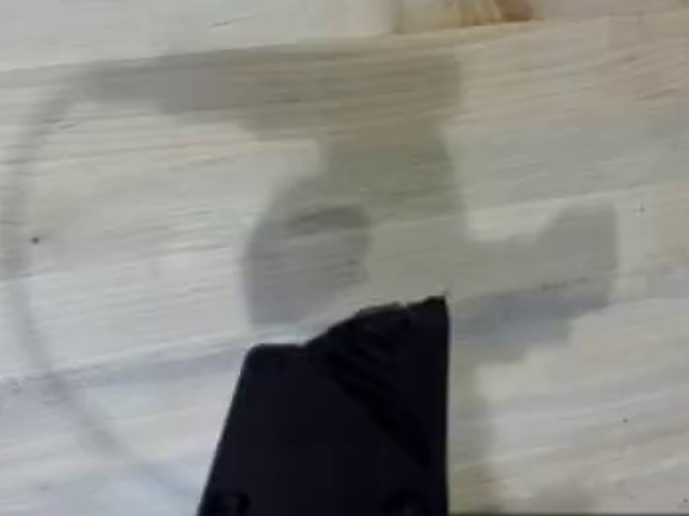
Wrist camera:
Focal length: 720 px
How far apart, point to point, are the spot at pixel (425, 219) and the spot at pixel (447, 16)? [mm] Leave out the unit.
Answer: 101
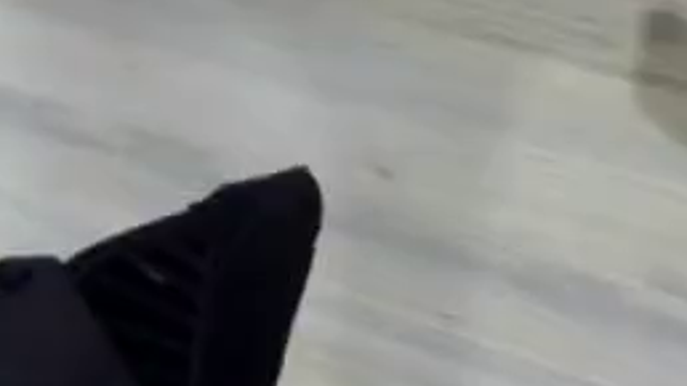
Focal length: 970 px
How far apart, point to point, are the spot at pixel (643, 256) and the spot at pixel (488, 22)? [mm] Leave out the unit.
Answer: 126
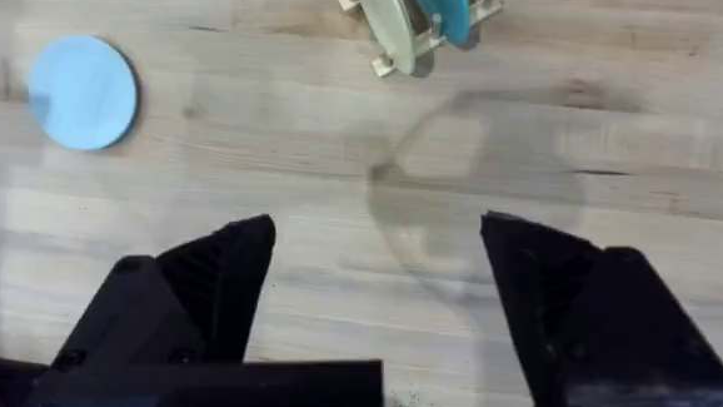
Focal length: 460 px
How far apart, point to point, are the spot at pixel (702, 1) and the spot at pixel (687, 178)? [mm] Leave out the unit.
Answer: 158
